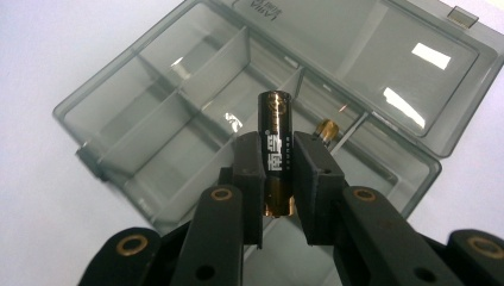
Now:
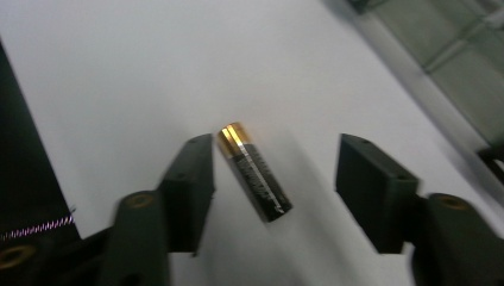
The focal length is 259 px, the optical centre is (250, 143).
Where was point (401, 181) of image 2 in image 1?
on the gripper
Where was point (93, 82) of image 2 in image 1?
out of view
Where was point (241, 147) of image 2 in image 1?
moved
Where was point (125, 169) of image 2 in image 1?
out of view
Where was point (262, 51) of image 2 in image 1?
[52, 234]
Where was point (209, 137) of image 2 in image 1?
on the gripper
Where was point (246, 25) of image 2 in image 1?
[38, 213]
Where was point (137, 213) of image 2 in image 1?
on the gripper
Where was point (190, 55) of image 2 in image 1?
out of view
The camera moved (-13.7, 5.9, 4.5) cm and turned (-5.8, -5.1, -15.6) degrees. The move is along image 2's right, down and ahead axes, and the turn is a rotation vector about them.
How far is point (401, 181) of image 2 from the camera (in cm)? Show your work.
Match in image 1: it moves with the camera, so can't triangulate
Depth ~ 6.7 cm
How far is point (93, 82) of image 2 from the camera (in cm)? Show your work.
Match in image 1: out of view, so can't triangulate
Depth ~ 14.8 cm
